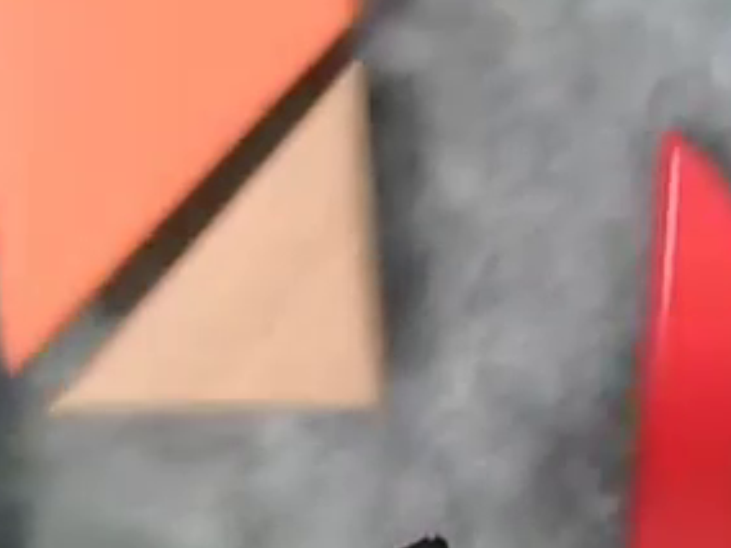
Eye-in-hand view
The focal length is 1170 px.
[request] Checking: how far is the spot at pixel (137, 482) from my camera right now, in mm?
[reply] 134 mm
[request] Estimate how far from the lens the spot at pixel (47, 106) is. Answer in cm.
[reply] 11.3 cm
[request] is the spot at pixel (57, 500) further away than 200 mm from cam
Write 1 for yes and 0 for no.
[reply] 0
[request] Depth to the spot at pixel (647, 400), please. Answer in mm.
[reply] 122 mm
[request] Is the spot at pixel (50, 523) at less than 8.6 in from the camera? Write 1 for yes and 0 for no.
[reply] 1
